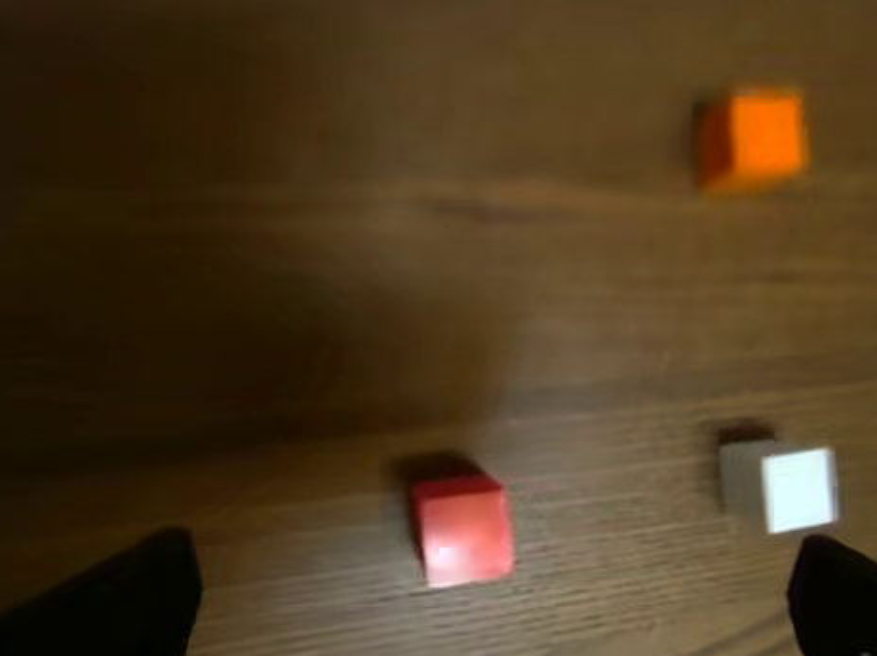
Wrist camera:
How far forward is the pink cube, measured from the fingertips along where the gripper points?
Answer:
It's 6.8 cm.
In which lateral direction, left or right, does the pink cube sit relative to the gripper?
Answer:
I'd say left.
